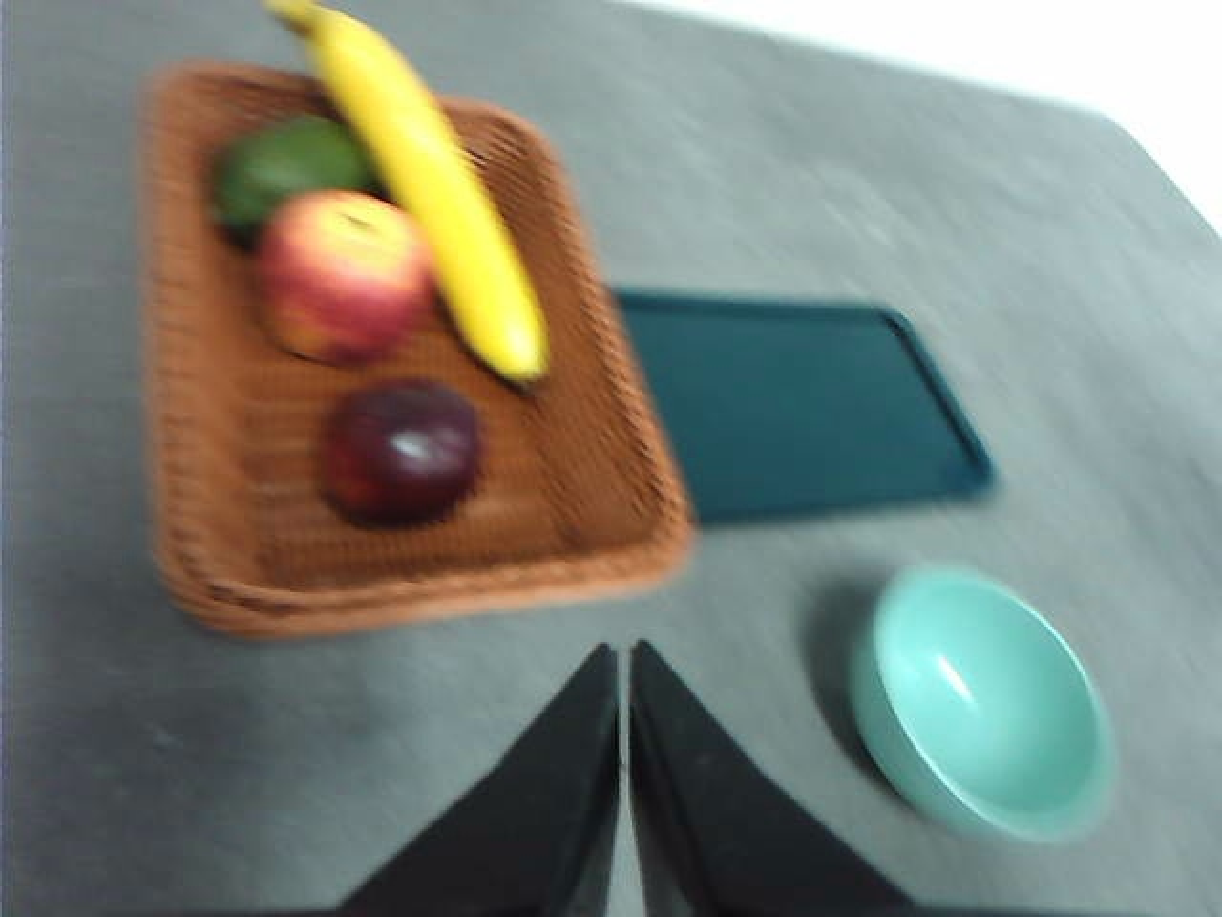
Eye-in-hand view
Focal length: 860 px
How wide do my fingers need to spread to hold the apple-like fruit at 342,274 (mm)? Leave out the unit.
70

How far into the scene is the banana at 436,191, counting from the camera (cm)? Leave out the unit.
41.0

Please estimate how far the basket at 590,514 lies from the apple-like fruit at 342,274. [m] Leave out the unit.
0.146

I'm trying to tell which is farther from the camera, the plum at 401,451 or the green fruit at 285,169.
green fruit

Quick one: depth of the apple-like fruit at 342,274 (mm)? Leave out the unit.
353

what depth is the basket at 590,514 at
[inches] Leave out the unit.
15.4

